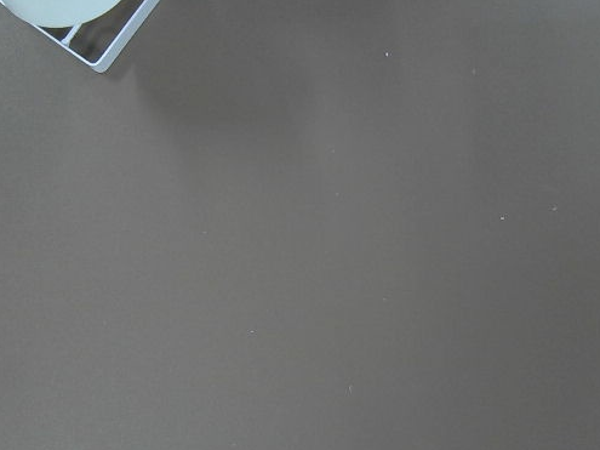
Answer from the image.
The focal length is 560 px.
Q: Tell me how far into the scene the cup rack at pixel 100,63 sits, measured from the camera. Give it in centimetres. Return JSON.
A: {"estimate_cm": 36.3}
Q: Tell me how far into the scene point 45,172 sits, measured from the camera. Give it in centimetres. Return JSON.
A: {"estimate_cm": 36.8}
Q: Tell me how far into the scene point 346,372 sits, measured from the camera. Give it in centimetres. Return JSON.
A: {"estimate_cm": 36.4}
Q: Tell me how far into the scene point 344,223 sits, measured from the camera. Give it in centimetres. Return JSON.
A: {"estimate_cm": 36.8}
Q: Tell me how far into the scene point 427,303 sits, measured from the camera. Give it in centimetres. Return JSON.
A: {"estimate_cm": 36.6}
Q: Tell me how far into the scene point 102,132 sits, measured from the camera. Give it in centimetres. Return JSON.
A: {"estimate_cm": 36.9}
